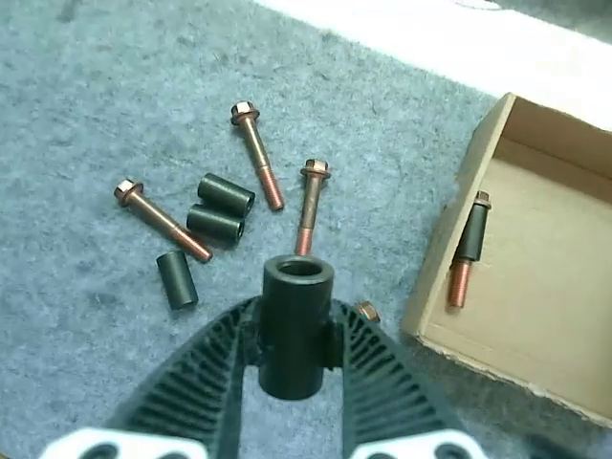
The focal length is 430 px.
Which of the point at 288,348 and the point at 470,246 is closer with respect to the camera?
the point at 288,348

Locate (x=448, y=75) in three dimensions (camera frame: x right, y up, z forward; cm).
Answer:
(9.4, 11.1, 31.0)

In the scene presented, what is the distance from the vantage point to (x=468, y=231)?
0.272m

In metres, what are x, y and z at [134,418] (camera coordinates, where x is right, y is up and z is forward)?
(-0.034, -0.035, 0.080)

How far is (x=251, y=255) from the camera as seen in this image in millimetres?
288

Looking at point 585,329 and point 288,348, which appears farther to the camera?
point 585,329

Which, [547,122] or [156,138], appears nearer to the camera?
[547,122]

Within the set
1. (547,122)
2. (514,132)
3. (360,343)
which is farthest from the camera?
(514,132)

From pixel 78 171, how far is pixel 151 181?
0.051 metres

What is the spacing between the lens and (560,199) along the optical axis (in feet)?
0.961

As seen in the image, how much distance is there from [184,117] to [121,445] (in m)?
0.268

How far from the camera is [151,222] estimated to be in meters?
0.287

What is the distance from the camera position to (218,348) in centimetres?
10.3

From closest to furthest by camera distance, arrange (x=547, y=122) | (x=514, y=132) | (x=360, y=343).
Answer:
(x=360, y=343) < (x=547, y=122) < (x=514, y=132)

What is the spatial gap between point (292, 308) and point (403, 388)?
0.035 m

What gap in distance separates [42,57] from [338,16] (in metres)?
0.217

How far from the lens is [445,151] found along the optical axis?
30.1 centimetres

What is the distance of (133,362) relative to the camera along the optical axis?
0.907 ft

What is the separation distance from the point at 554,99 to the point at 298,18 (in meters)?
0.192

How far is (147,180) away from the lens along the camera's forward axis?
0.297 m

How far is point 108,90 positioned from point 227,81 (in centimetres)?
8.4

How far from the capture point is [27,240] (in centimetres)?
29.0

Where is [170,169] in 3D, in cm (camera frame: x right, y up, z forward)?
(-10.1, 4.2, 29.8)
